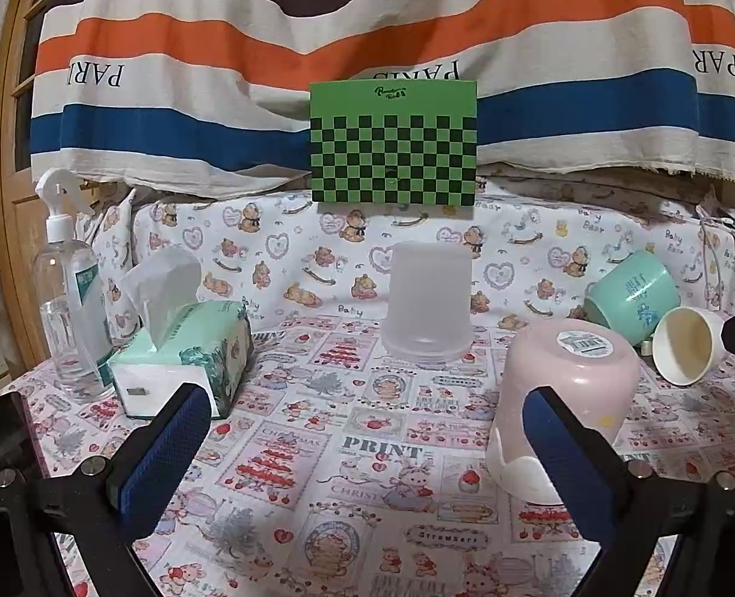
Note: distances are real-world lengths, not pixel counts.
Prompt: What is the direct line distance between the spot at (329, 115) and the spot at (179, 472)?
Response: about 360 mm

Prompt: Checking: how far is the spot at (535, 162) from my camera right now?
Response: about 403 mm

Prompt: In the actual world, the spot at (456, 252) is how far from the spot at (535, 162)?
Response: about 176 mm

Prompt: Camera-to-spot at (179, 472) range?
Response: about 83 mm

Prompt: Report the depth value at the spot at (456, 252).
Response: about 359 mm

